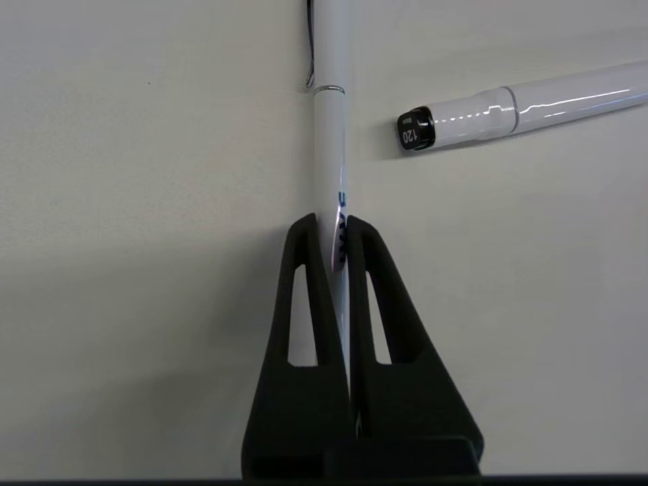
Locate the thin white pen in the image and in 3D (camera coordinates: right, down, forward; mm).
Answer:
(329, 136), at (2, -33, 134)

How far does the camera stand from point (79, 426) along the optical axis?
108 mm

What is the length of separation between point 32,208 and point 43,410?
51 mm

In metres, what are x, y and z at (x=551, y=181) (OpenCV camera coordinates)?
(0.086, -0.023, 0.169)

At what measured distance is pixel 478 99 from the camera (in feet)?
0.466

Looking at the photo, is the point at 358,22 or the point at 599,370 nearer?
the point at 358,22

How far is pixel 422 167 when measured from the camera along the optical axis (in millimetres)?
148

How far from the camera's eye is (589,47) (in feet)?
0.584

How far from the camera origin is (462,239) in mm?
153

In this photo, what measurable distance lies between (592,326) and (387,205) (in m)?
0.101

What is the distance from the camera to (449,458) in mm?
63

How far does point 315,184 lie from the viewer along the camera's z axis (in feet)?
0.433

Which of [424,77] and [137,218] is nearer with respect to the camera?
[137,218]

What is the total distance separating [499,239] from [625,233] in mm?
64

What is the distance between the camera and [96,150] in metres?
0.112

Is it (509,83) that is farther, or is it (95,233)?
(509,83)

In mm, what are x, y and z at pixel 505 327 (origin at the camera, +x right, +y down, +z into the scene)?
(65, 31, 159)

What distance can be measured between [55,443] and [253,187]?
0.085 meters
